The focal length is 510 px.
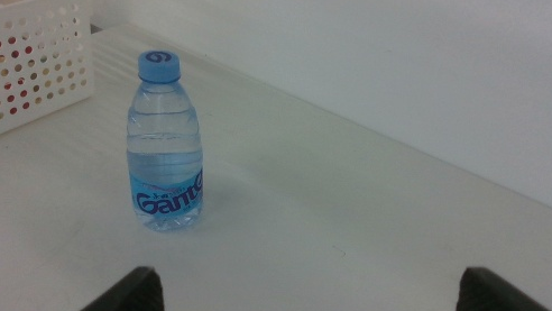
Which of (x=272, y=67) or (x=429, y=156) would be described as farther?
(x=272, y=67)

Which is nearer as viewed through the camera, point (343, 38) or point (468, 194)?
point (468, 194)

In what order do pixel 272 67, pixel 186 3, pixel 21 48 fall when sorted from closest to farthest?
pixel 21 48 < pixel 272 67 < pixel 186 3

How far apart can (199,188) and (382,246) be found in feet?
0.60

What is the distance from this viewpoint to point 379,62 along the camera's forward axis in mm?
615

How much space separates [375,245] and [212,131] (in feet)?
0.81

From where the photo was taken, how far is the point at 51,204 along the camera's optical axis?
49.6cm

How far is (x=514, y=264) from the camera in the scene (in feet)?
1.58

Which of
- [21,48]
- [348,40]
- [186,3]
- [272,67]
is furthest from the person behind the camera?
[186,3]

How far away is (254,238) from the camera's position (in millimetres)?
484

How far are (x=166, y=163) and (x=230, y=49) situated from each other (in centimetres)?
37.5

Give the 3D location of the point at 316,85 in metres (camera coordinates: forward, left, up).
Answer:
(0.691, -0.056, 0.095)

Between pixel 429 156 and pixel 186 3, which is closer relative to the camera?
pixel 429 156

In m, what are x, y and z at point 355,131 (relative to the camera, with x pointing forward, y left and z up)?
(0.654, -0.102, 0.030)

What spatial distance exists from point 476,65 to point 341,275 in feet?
0.90

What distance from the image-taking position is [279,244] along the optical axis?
481 mm

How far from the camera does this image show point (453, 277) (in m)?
0.46

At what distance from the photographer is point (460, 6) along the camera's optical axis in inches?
20.77

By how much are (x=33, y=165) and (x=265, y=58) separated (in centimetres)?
33.8

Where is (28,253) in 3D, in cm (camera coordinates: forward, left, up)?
(44.5, 21.4, -8.5)

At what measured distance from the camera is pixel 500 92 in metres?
0.54

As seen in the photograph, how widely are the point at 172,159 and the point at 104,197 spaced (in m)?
0.13

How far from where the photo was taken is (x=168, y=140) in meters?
0.41
